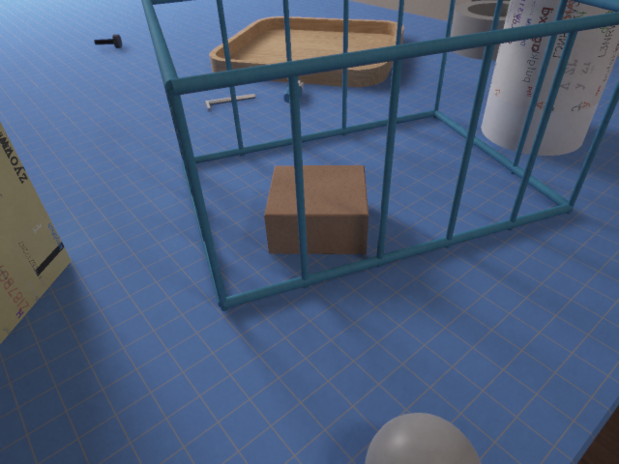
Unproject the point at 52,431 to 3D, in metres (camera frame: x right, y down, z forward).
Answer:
(-0.118, 0.092, 0.203)

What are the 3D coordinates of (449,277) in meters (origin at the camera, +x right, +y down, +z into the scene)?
(0.086, 0.028, 0.271)

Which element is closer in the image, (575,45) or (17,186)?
(17,186)

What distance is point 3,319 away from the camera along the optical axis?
0.796ft

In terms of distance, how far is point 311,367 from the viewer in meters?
0.23

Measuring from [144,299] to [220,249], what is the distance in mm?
58

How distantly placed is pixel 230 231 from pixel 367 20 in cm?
49.5

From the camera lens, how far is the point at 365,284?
0.27 metres

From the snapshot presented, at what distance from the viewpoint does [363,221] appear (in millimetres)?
272

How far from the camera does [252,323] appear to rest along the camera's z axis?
9.78 inches

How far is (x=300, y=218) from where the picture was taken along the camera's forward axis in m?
0.23

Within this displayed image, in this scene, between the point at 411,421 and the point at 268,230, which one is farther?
the point at 268,230

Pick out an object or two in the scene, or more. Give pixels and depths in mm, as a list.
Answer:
- hex key (226, 100): 490 mm
- tray (309, 44): 638 mm

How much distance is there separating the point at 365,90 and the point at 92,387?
0.41 metres

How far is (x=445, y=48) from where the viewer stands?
0.662ft

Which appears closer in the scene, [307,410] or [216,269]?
[307,410]

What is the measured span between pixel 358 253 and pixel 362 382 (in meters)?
0.09

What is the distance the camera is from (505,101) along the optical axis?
0.37 m
